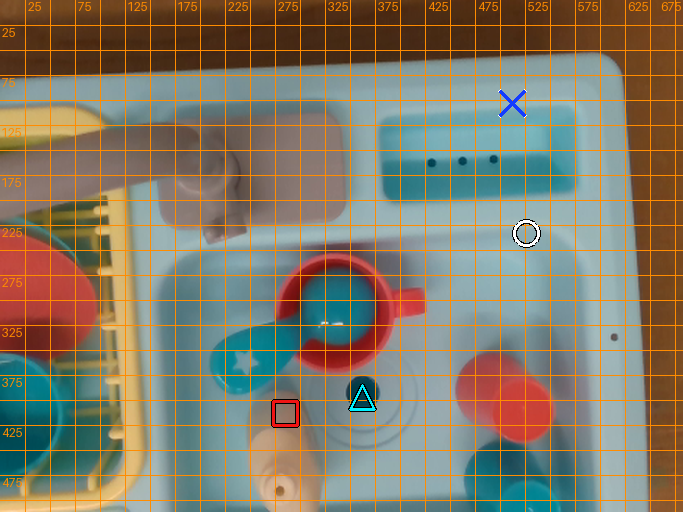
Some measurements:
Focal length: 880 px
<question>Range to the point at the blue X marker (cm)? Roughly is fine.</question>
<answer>42 cm</answer>
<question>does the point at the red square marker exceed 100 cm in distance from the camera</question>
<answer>nope</answer>
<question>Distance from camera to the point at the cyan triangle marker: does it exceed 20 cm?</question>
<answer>yep</answer>
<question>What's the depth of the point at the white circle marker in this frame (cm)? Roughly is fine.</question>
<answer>43 cm</answer>
